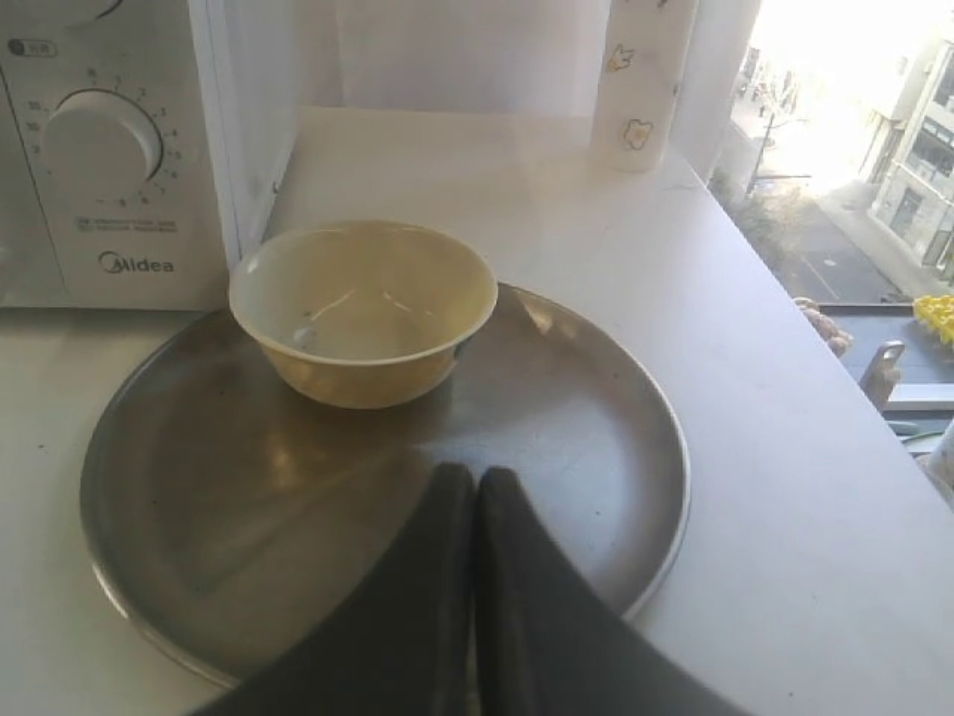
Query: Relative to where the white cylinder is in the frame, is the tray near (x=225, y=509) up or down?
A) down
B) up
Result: A
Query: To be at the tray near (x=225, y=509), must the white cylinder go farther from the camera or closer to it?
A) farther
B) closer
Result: B
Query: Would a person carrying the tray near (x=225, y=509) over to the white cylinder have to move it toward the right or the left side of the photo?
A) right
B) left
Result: A
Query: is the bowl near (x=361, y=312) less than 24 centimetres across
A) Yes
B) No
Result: A
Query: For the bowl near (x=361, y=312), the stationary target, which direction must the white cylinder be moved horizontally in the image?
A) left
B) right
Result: A
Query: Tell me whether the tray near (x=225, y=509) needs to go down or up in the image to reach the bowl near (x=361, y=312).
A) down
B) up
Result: B
